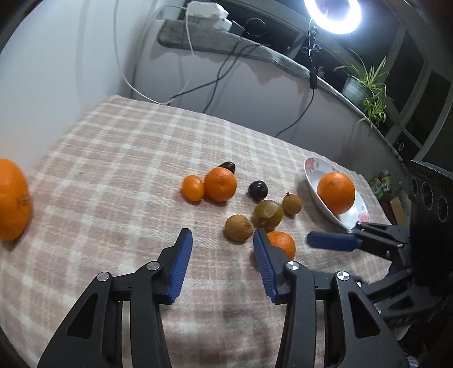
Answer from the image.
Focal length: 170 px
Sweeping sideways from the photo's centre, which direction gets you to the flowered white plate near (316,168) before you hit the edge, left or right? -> Right.
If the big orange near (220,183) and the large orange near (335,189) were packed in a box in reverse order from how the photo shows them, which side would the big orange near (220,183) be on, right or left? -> Right.
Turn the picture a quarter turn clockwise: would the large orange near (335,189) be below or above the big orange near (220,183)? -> Below.
